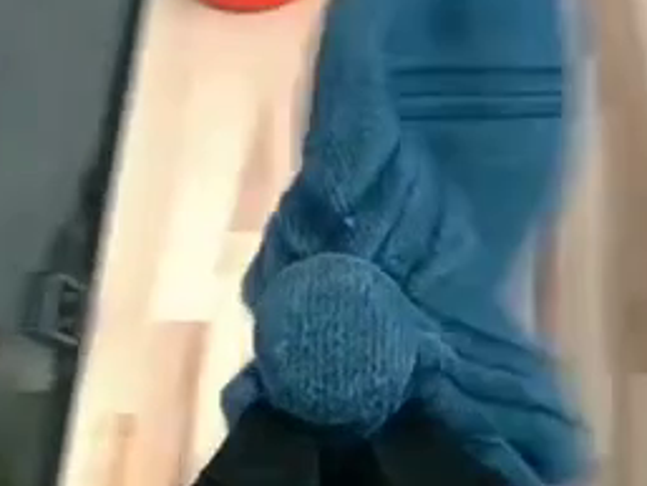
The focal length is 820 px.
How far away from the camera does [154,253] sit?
621mm

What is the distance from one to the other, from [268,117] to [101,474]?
0.300 m

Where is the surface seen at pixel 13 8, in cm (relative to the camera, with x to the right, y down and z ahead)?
(-79.2, -59.8, 202.0)

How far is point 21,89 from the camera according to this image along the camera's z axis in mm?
1911

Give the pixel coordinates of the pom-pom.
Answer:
(336,343)

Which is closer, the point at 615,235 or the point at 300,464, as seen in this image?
the point at 300,464

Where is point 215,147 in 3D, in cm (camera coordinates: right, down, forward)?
(-8.7, -7.6, 64.6)

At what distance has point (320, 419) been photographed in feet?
0.281

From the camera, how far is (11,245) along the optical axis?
174.7cm

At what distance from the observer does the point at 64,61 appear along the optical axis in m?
1.914

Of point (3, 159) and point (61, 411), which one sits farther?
point (3, 159)

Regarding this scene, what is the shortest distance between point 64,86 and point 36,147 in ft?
0.537

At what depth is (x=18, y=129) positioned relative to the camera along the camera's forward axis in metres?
1.865

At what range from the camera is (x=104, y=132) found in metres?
0.676

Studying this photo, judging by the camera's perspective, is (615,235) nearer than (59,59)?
Yes

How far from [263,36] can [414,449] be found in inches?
24.78

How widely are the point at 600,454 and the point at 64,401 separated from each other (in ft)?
1.210

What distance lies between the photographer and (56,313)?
1.854ft
